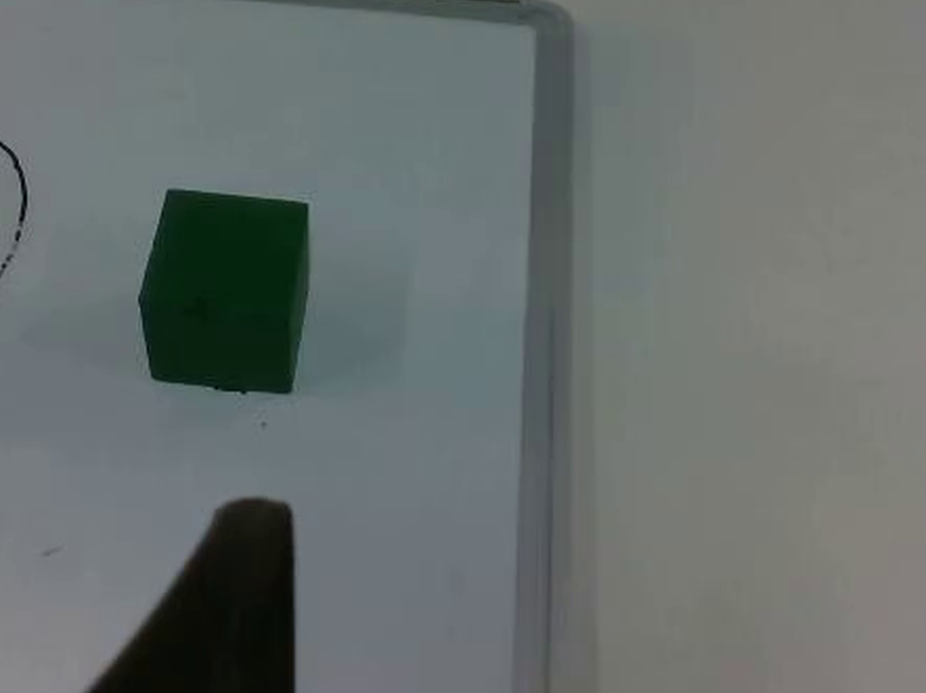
Operator: For a two-finger grasp, how wide is the green cube at (229, 269) (cm)? Answer in JSON.
Robot: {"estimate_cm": 5.3}
Operator: What's the depth of the green cube at (229, 269) in this frame (cm)? Answer in JSON.
Robot: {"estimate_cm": 41.8}
